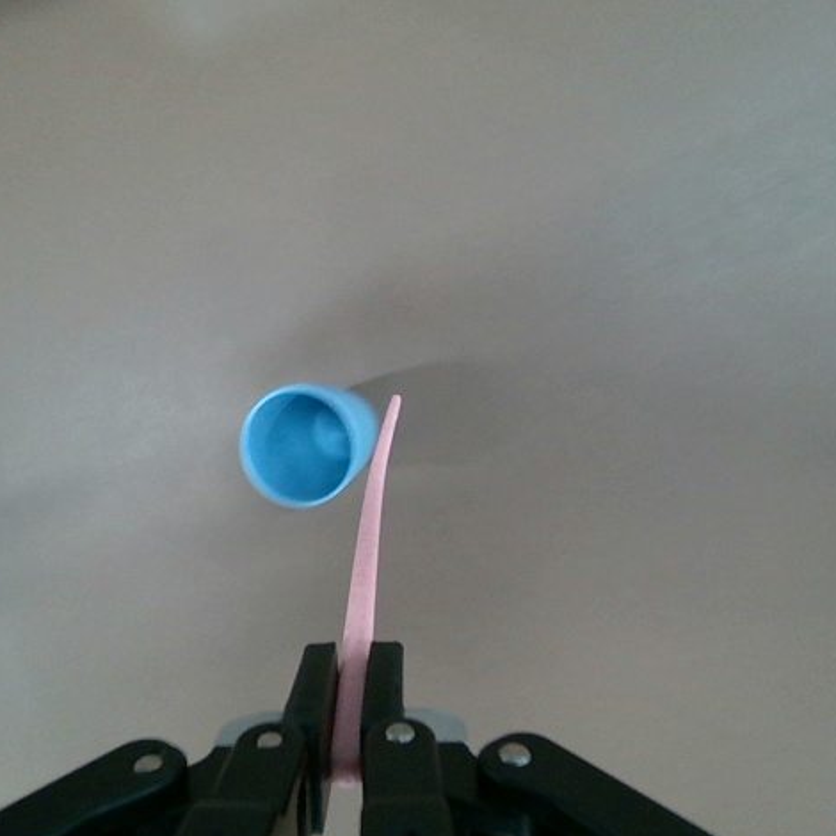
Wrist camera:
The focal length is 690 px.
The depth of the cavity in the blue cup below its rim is 102 mm.
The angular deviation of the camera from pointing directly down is 13 deg.
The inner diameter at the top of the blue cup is 72 mm.
